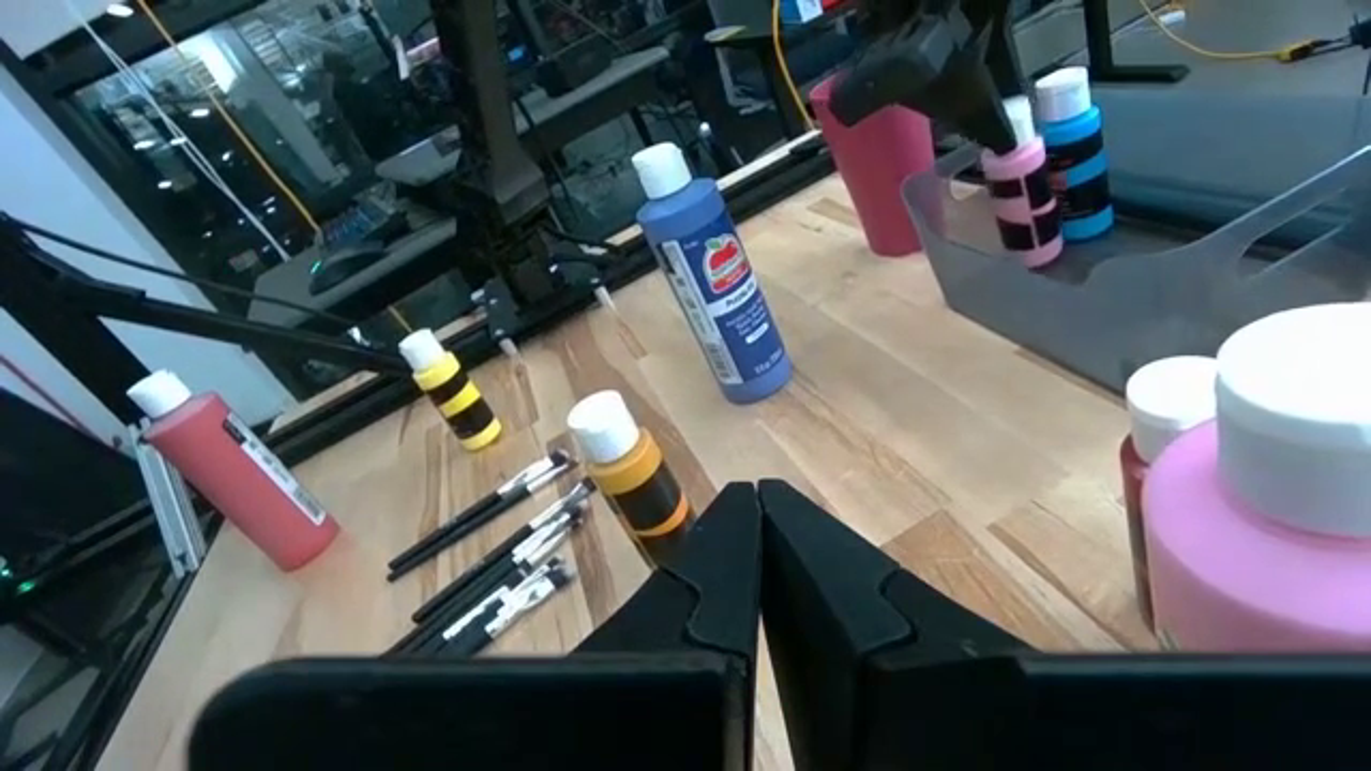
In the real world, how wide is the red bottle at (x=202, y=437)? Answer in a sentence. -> I'd put it at 5.0cm.
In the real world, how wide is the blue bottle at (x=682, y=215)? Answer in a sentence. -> I'd put it at 4.7cm.
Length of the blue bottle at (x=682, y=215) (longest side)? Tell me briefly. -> Estimated 16.6cm.
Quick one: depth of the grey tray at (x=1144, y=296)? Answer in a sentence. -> I'd estimate 29.1cm.
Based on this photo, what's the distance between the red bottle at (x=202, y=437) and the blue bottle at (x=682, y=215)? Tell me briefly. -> roughly 35.6cm
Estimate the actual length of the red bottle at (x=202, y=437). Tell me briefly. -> close to 16.5cm
